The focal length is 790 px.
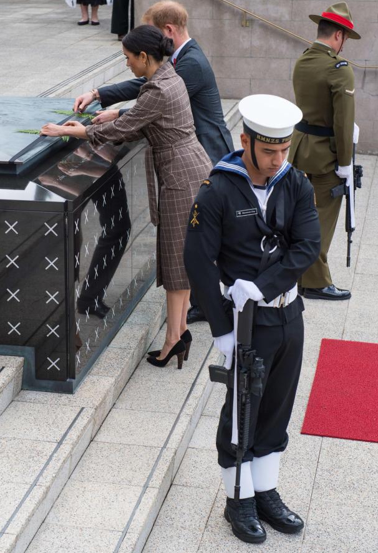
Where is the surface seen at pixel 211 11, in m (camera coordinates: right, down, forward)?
(0.29, -3.43, 10.21)

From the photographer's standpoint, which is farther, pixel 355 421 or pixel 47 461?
pixel 355 421

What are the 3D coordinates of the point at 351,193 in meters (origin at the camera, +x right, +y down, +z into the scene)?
(1.22, -0.62, 5.92)

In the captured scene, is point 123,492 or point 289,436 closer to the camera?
point 123,492

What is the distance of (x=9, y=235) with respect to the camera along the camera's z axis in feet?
12.6

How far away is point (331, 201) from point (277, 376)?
2928 mm

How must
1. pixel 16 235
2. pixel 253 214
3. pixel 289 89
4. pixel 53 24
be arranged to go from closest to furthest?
pixel 253 214 → pixel 16 235 → pixel 289 89 → pixel 53 24

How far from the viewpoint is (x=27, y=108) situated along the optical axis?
500cm

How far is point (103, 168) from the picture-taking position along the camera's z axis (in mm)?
4379

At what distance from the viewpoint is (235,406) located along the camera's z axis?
126 inches

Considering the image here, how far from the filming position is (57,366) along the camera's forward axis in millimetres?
3990

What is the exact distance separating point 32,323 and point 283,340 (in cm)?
140

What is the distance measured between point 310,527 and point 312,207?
4.77ft

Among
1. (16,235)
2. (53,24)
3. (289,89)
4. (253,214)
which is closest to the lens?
(253,214)

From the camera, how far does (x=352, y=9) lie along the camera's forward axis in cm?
971

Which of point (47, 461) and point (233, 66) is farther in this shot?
point (233, 66)

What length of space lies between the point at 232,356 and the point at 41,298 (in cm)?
118

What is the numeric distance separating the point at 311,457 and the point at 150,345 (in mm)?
1396

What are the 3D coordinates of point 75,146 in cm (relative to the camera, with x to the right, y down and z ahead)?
(-66, -76, 460)

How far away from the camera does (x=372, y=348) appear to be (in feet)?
17.4

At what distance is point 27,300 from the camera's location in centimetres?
392

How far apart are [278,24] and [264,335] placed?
7752 mm

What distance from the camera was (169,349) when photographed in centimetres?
469
